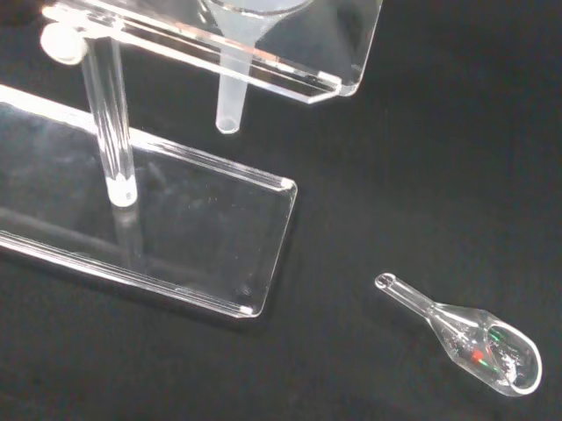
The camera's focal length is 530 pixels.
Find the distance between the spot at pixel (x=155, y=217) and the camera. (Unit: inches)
12.8 inches.
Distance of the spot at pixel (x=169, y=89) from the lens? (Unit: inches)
14.7 inches.
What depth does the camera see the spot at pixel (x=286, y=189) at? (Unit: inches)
13.8 inches.
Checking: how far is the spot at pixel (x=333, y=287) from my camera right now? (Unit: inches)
12.8 inches.
